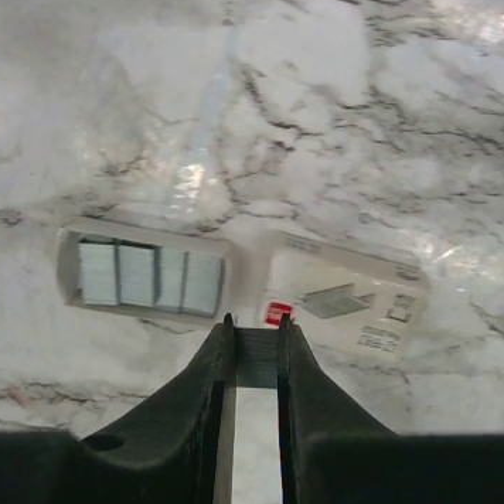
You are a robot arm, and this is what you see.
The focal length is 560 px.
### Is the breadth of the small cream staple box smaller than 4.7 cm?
Yes.

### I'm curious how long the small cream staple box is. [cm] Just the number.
5

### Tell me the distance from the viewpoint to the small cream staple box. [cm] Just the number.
19

